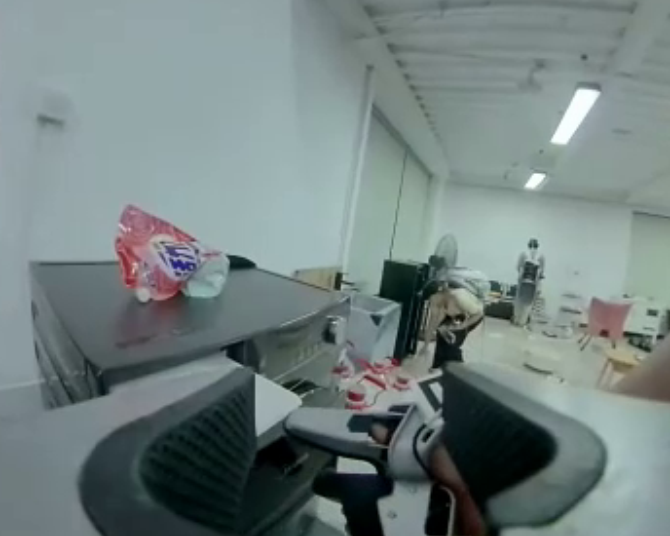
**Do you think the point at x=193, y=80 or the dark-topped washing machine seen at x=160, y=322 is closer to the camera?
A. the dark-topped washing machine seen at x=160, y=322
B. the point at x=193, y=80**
A

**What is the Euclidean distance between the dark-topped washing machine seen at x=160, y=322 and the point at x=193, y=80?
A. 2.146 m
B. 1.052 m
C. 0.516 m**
B

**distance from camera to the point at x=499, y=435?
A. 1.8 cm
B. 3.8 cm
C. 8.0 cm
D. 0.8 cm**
C

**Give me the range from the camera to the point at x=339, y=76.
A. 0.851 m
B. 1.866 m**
B

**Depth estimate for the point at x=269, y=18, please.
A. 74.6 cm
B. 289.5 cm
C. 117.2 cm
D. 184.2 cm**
C

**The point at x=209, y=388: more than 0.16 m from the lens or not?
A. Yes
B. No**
B

